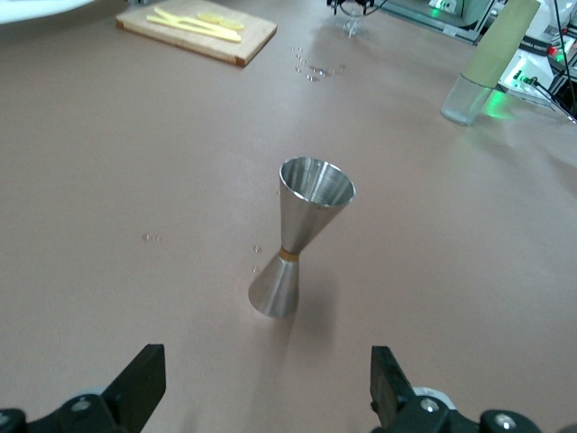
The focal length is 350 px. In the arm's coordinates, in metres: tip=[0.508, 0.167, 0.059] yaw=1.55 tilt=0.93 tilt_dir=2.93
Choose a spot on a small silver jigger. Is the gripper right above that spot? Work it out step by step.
Small silver jigger: at (317, 189)
Going straight down, the gripper lands at: (246, 408)
Offset right in the picture: about 0.024 m
Offset up in the picture: about 0.105 m
Picture right, in the arm's axes = (cos(yaw), sin(yaw)) = (cos(1.55), sin(1.55)) = (0.021, 1.000)
Picture up, in the arm's axes = (-sin(yaw), cos(yaw)) = (-1.000, 0.021)
Move = offset right * picture right + offset up * picture up = 0.024 * (0.021, 1.000) + 0.105 * (-1.000, 0.021) = (-0.104, 0.026) m
Goal = tip + move = (0.508, 0.167) + (-0.104, 0.026) = (0.404, 0.193) m
Distance to move = sqrt((-0.104)^2 + 0.026^2) = 0.107 m
Lined up (within 0.02 m)? 0.107 >= 0.02, so no
